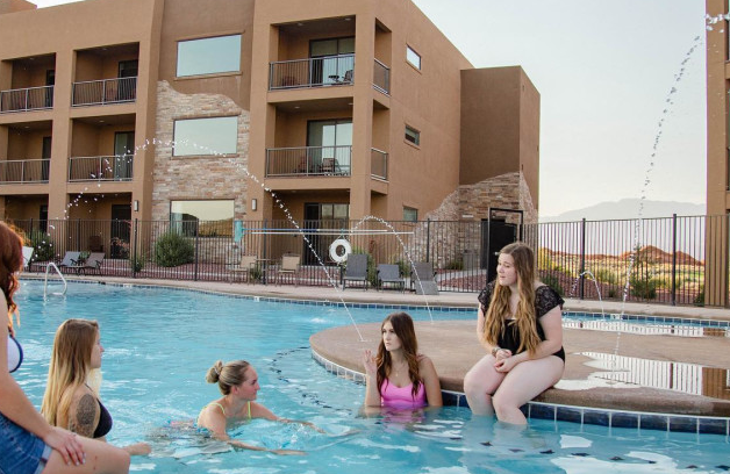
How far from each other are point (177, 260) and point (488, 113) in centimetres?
1579

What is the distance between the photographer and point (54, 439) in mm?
2238

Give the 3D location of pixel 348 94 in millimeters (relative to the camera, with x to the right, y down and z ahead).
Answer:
(-547, -4535, 20908)

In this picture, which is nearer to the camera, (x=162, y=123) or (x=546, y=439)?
(x=546, y=439)

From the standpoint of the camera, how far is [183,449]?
408 cm

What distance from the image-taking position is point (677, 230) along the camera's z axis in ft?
48.5

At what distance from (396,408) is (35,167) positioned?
26.6 m

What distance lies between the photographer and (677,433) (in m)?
4.51

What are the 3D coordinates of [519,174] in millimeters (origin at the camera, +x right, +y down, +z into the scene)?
(6601, -2683, 28717)

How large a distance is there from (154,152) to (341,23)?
27.6ft

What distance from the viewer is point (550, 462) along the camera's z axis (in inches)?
158

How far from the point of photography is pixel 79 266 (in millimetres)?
20430

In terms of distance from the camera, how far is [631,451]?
422 centimetres

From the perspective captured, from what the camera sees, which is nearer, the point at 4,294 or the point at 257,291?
the point at 4,294

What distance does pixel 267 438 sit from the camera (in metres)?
4.35

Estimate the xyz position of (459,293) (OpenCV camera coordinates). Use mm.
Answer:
(2360, 1409, 16657)

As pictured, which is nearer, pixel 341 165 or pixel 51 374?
pixel 51 374

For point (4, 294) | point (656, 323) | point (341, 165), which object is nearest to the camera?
point (4, 294)

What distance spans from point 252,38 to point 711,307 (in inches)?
647

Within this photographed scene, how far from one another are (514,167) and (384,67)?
9124mm

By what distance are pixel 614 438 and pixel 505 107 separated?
26.4 meters

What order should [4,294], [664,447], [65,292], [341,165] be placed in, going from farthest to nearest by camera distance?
1. [341,165]
2. [65,292]
3. [664,447]
4. [4,294]

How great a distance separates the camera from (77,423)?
124 inches
